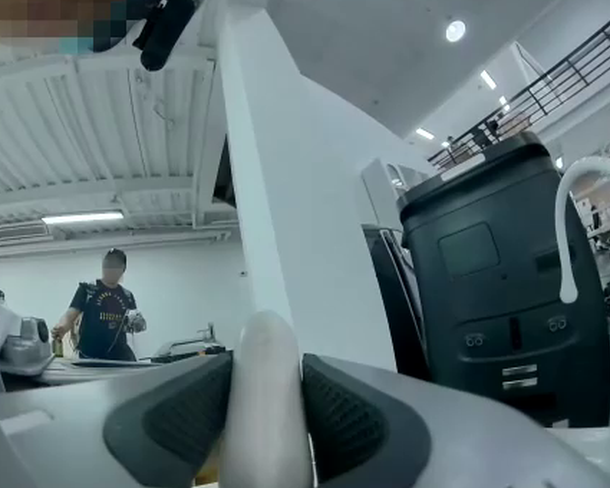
The distance from the camera to the point at column 131, row 283 is 3.0 m.
Looking at the point at column 145, row 109 and the point at column 101, row 168, the one further back is the point at column 101, row 168.
From where the picture was taken, the point at column 342, row 315 is about 0.4 m away.
Of the point at column 230, row 270 and the point at column 253, row 61, the camera is farther from the point at column 230, row 270.
The segment joining the point at column 253, row 61 and the point at column 145, row 109 has a length of 1.6 m.
The point at column 205, row 73 sits 1.2 m from the camera.
